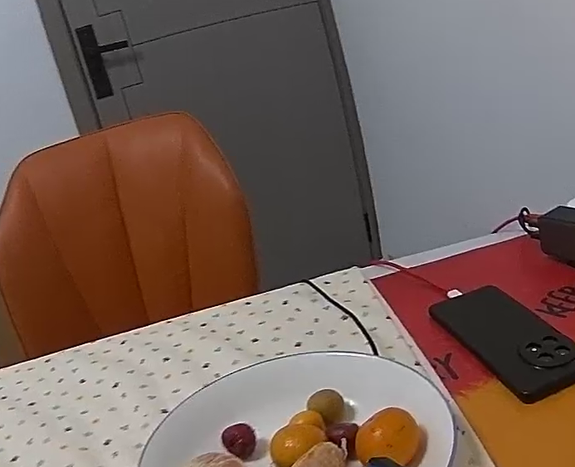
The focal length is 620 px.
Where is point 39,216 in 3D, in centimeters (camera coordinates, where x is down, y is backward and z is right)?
(-3.7, -108.2, -45.5)

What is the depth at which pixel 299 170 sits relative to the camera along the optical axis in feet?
6.93

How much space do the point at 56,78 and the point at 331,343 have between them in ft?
5.26

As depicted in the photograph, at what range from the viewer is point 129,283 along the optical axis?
45.12 inches

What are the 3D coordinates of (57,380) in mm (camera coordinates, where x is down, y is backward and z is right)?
(150, -592, -234)

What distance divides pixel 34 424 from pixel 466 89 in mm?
1126

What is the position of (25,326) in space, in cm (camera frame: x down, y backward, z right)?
(16.5, -104.6, -47.4)

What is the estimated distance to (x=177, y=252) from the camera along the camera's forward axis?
1.12m

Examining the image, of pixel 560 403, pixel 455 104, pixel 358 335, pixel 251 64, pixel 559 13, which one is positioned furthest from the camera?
pixel 251 64

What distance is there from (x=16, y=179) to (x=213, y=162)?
38.5 centimetres

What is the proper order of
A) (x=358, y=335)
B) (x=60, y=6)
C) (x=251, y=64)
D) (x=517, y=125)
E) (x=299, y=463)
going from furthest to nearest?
(x=251, y=64), (x=60, y=6), (x=517, y=125), (x=358, y=335), (x=299, y=463)

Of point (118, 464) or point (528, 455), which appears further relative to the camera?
point (118, 464)

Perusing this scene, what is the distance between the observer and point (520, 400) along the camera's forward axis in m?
0.43

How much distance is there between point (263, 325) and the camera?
24.18 inches

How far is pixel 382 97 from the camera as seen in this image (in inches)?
71.09

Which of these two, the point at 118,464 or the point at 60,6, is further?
the point at 60,6

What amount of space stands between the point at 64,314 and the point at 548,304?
0.86 meters

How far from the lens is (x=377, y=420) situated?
1.240ft

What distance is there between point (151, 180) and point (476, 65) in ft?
2.33

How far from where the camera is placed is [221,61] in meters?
1.94

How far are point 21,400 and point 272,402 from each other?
0.28m

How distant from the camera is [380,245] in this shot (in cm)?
224.5

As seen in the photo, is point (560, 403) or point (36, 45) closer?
point (560, 403)
